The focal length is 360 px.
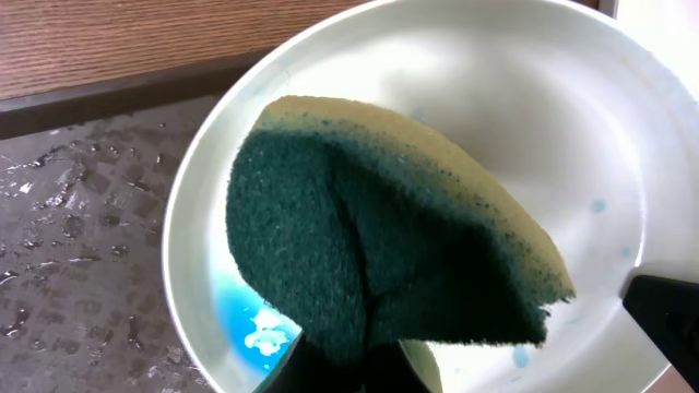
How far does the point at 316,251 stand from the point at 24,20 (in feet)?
0.63

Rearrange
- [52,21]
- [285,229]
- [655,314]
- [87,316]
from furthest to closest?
1. [87,316]
2. [52,21]
3. [655,314]
4. [285,229]

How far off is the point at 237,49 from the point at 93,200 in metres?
0.11

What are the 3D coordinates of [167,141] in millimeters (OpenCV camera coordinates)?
(-96, -29, 185)

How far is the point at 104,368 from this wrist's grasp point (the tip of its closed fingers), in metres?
0.18

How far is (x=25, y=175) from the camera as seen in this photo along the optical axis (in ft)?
0.55

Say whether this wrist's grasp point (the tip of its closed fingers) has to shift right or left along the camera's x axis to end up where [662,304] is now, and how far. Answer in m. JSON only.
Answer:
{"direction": "right", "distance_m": 0.110}

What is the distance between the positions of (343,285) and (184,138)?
0.510ft

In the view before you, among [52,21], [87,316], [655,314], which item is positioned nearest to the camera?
[655,314]

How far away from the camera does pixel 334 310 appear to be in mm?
67

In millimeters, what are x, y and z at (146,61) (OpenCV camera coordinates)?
(-102, -69, 177)

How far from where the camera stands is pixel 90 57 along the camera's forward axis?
16.9 centimetres

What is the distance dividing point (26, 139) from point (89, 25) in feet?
0.20

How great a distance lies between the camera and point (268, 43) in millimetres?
193

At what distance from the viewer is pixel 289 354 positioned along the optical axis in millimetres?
67

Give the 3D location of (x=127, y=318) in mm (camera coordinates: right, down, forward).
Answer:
(-123, 67, 194)

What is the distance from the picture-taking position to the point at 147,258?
19.2cm

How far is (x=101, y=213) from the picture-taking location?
181 millimetres

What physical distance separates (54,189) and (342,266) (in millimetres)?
179

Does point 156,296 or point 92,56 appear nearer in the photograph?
point 92,56

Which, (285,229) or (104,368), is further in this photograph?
(104,368)

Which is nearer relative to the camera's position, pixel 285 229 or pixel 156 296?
pixel 285 229

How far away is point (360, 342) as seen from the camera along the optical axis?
0.220 ft

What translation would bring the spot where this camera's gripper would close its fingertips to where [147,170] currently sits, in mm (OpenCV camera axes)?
(-105, -48, 89)

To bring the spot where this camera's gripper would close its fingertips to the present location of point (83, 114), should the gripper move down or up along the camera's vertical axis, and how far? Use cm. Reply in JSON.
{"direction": "up", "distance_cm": 7.4}

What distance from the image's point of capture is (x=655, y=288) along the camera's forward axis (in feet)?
0.41
